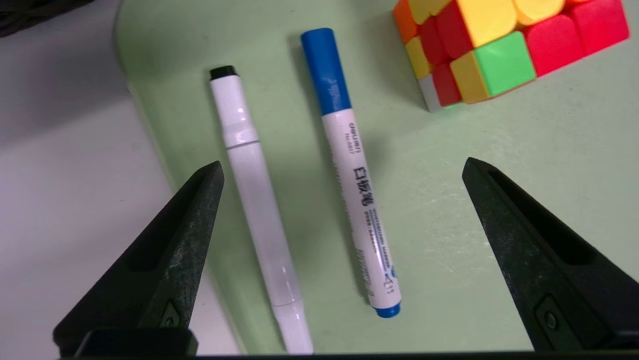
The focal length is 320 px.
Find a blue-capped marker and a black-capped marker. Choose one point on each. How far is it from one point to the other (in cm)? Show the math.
Blue-capped marker: pixel (354, 185), depth: about 15.4 cm
Black-capped marker: pixel (252, 200), depth: about 15.4 cm
Gap across the image: about 4.9 cm
Depth gap = 15.4 - 15.4 = 0.0 cm
Straight-line distance = sqrt(gap across the image^2 + depth gap^2) = sqrt(4.9^2 + 0.0^2) = 4.9 cm
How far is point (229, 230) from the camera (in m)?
0.170
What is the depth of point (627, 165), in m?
0.177
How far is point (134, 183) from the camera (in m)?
0.165
